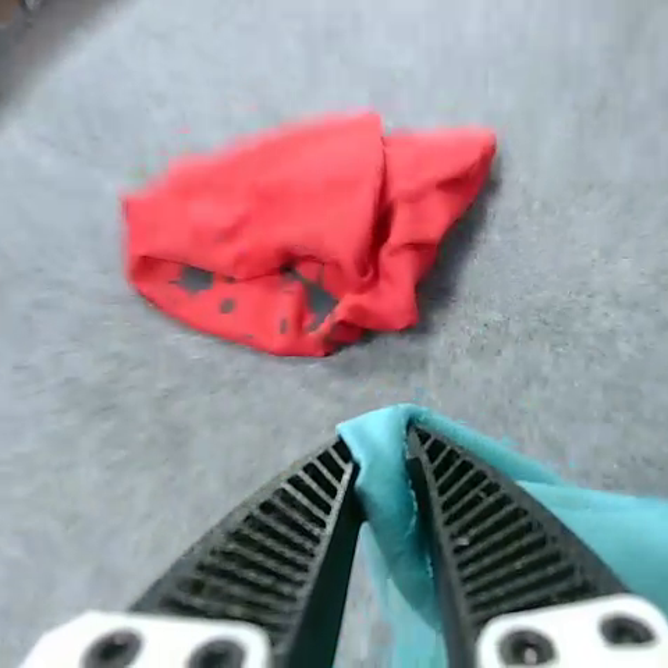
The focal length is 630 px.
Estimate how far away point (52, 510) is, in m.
0.33
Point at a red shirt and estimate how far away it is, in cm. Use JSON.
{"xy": [305, 230], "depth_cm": 32.7}
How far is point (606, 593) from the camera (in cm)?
8.2
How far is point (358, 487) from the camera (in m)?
0.12
